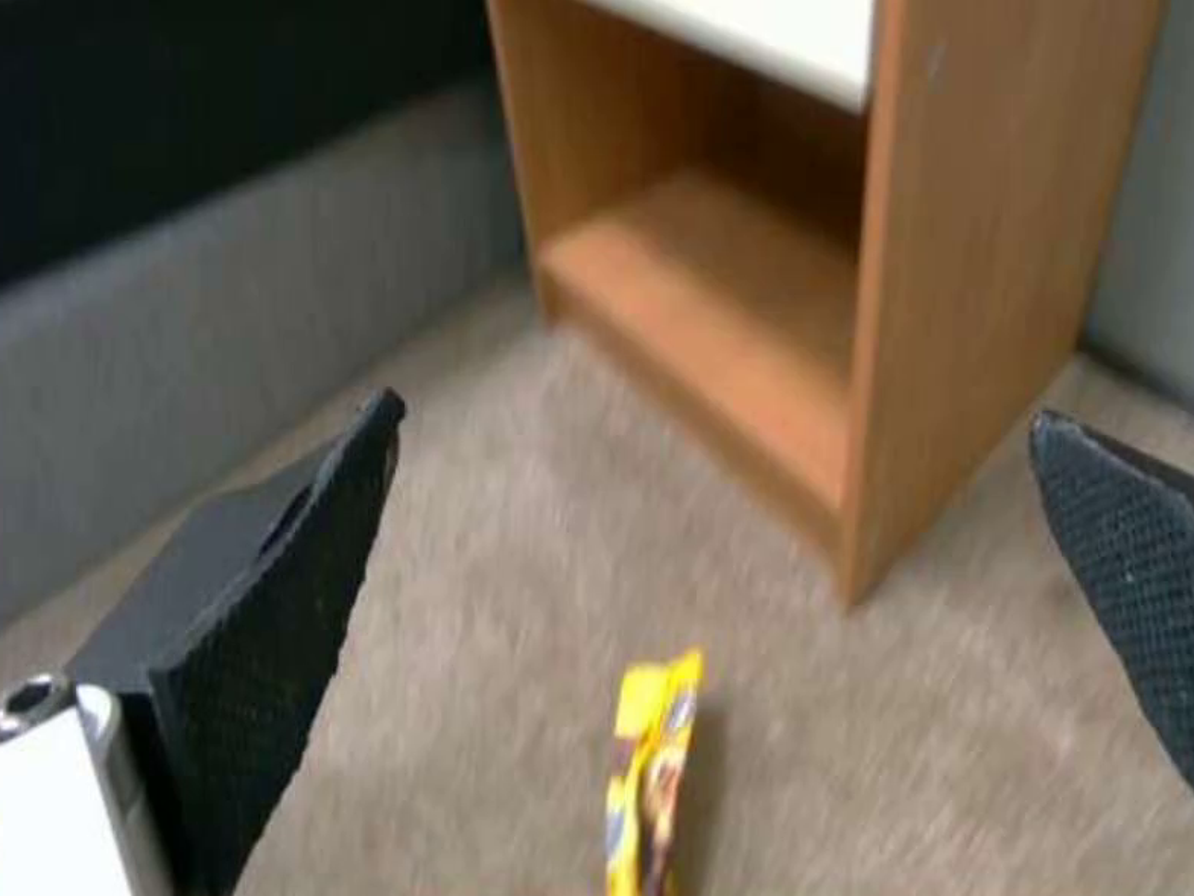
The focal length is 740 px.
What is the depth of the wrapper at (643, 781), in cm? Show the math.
Real size ≈ 3.8 cm
Edges: (611, 777), (680, 787)
Apparent size = √((680 − 611)² + (787 − 777)²) = 70 px
Depth = focal length × real size ÷ apparent size = 740 × 3.8 ÷ 70 = 40.2 cm
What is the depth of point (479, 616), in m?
0.500
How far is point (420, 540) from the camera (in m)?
0.550
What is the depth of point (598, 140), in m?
0.666
